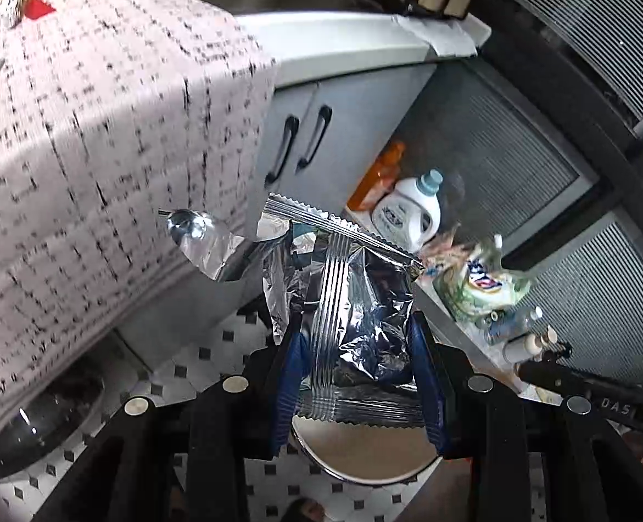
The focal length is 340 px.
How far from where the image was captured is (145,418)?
6.9 cm

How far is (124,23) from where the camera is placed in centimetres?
22.4

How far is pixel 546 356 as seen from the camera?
0.766 m

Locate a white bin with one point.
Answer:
(372, 458)

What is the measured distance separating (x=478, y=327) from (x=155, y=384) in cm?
97.3

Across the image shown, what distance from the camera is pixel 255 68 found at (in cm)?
25.1

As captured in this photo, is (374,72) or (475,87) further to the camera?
(475,87)

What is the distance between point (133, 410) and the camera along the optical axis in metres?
0.071

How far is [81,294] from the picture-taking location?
0.287 meters

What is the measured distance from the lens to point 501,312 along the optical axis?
852mm

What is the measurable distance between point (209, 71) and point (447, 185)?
74.1cm

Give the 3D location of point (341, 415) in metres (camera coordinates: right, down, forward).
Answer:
(0.007, 0.062, 0.124)

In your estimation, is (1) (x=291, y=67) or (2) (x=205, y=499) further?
(1) (x=291, y=67)

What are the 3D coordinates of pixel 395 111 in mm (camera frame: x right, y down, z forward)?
(139, -289, 598)

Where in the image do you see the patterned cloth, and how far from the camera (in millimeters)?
(82, 148), 181 millimeters

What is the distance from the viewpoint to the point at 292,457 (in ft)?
3.011

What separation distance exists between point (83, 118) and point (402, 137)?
812mm

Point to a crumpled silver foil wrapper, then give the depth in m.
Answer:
(351, 301), 0.132 m

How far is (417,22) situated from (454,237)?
1.969 ft

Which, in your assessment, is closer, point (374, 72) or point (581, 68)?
point (374, 72)
